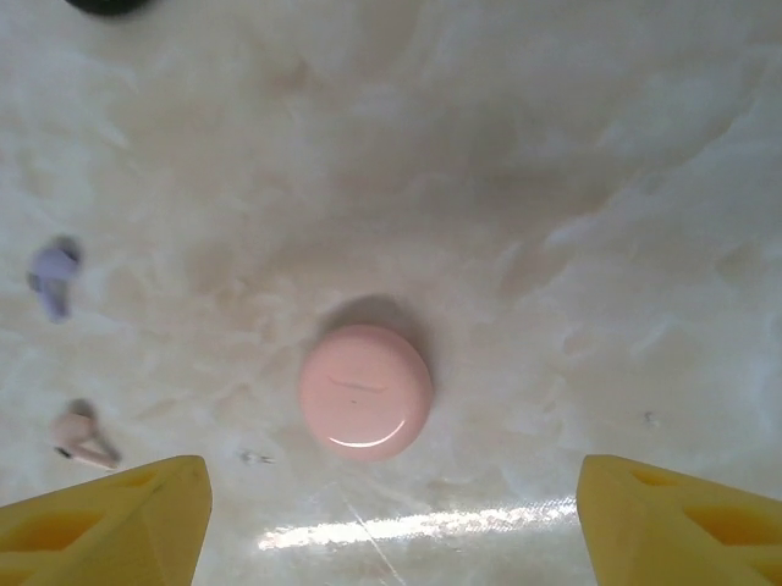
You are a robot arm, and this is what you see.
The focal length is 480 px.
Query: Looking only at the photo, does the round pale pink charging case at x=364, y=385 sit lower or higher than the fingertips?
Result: higher
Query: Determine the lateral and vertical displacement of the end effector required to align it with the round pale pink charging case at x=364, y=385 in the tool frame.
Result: 0.4 in to the left, 1.1 in down
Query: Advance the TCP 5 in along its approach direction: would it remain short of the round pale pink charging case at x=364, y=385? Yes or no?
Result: no
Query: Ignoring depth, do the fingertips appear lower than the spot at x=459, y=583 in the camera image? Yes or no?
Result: no
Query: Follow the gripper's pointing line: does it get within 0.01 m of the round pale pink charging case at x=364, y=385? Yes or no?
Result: no
